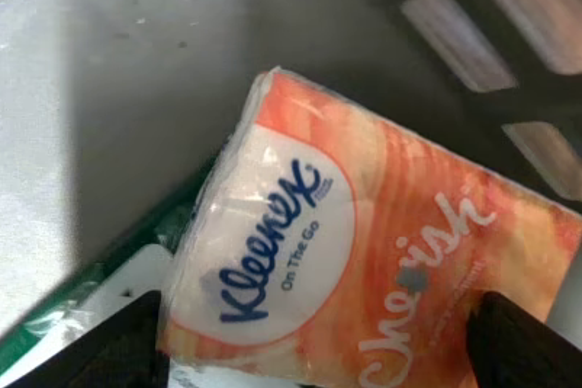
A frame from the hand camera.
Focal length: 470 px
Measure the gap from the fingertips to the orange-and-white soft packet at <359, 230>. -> Around 2.2 cm.
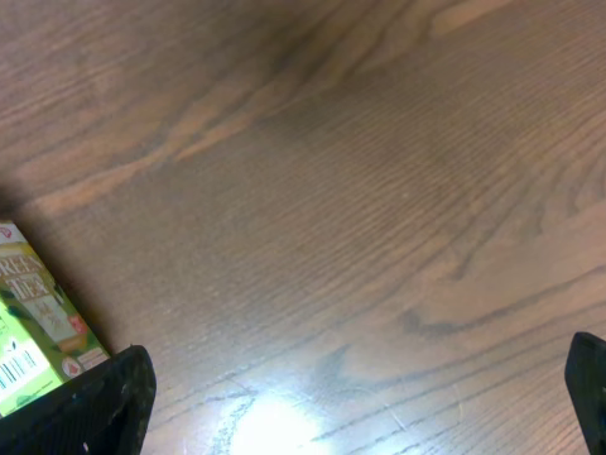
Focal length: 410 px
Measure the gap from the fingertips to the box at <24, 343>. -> Around 23.8 cm.
